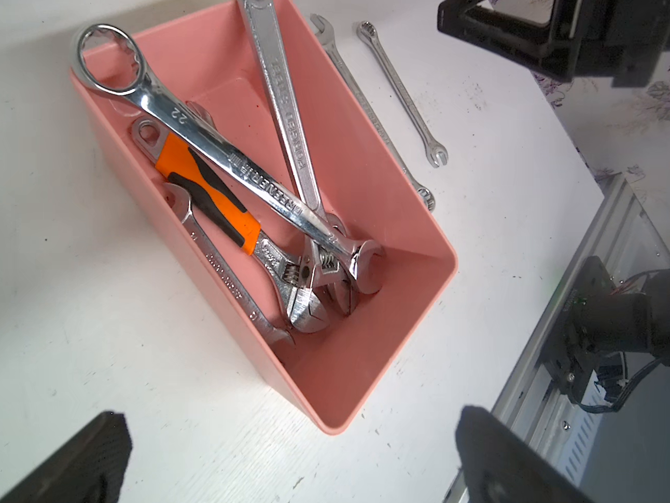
Distance of the spot at pixel (463,295) from the lens (mm)?
around 400 mm
How far is it from the spot at pixel (370,403) over to the spot at pixel (51,475) (mm)?
around 273 mm
How far away does the spot at pixel (314,155) sit from the point where this was shot (mm)?
around 301 mm
Looking at this photo, what's the depth of the spot at pixel (554,451) (mm)?
around 425 mm
Am I right that the spot at pixel (370,403) is closer to the camera than the spot at pixel (51,475), or not? Write 1 for yes and 0 for no.
0
